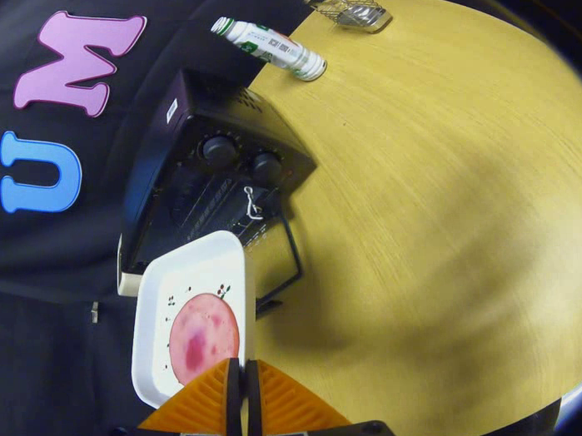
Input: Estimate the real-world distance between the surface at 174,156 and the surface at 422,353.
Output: 34.1 cm
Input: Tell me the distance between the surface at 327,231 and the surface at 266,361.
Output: 25.7 cm
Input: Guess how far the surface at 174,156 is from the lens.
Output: 26.8 cm
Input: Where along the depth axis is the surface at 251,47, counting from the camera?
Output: 33.0 cm
